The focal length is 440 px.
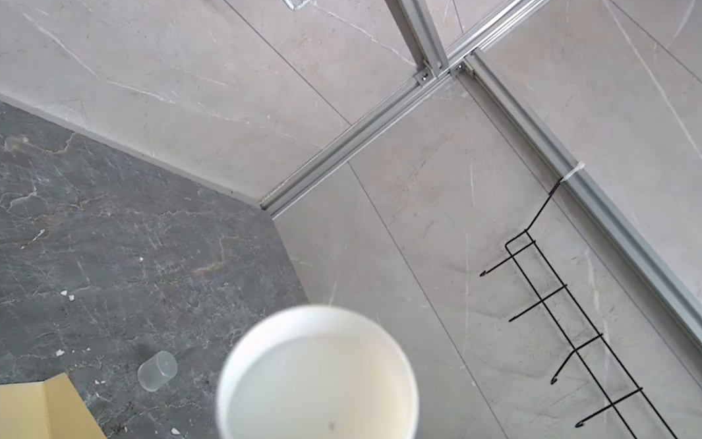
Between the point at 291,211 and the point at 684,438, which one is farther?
the point at 291,211

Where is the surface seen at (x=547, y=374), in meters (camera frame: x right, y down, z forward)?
(0.288, 0.213, 0.691)

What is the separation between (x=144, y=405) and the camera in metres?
0.383

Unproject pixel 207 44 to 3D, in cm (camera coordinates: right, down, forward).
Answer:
(-18.3, -20.9, 54.1)

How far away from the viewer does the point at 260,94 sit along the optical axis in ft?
2.155

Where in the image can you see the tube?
[316,409]

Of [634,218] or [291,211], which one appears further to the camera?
[291,211]

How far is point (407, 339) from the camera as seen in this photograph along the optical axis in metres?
0.782

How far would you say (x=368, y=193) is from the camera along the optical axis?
860mm

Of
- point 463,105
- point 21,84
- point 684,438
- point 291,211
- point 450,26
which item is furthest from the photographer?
point 291,211

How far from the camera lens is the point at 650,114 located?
0.702m

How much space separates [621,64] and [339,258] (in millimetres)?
558

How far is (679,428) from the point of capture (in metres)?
0.621

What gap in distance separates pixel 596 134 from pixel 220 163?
0.608 meters

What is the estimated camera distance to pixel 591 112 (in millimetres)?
734

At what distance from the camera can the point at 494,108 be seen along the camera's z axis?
0.792m

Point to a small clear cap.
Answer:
[157, 369]

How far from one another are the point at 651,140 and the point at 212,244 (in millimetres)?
665

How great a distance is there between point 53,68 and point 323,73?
0.376 metres
